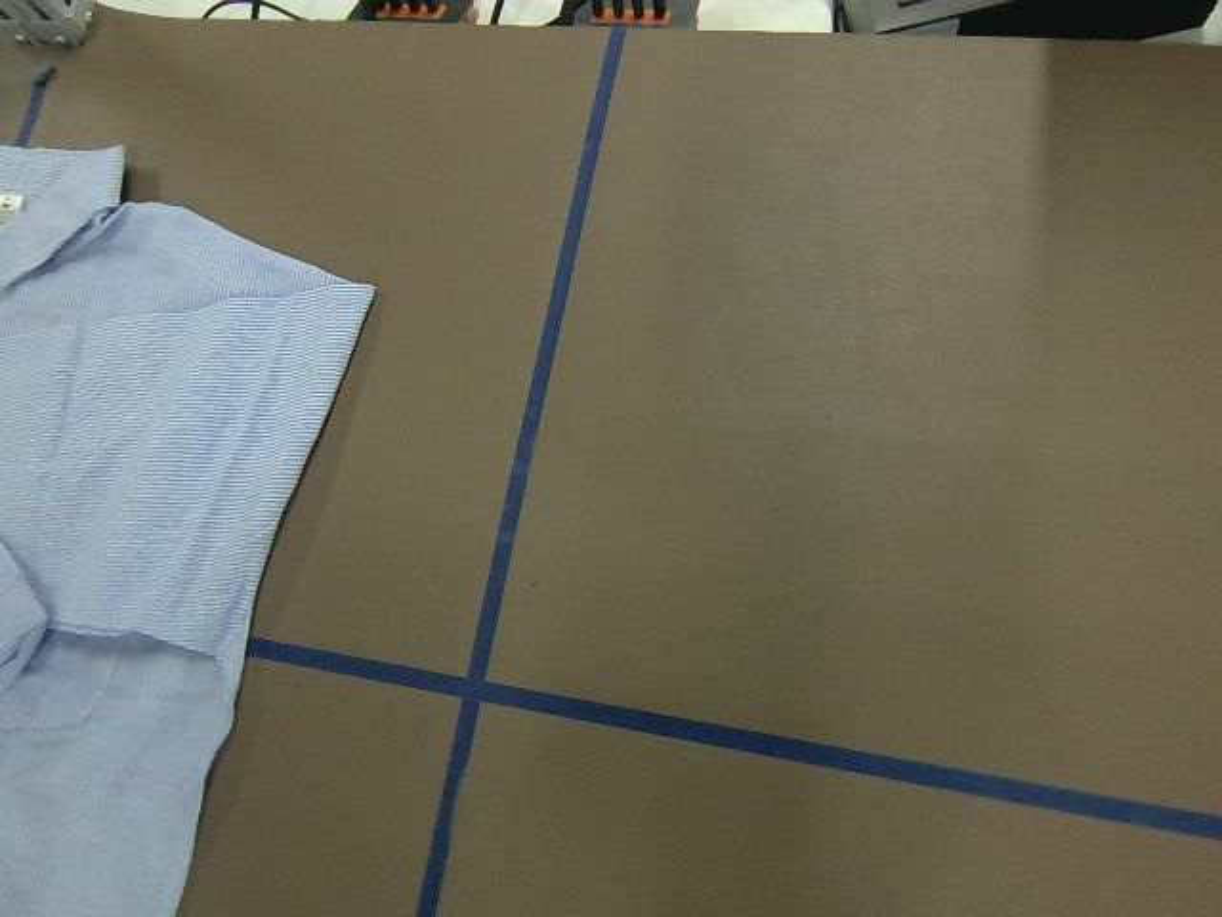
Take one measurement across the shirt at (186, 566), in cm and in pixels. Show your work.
Actual span ~ 38.3 cm
Endpoints: (186, 211), (186, 872)
Apparent span = 872 - 211 = 661 px
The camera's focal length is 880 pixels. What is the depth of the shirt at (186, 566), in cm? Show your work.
Depth = focal length * actual span / apparent span = 880 * 38.3 / 661 = 51.0 cm
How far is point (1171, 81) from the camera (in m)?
0.472
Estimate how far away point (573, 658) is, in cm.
43.9
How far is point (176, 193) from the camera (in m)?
0.565
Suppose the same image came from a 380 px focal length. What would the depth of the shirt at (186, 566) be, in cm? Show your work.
Depth = focal length * actual span / apparent span = 380 * 38.3 / 661 = 22.0 cm
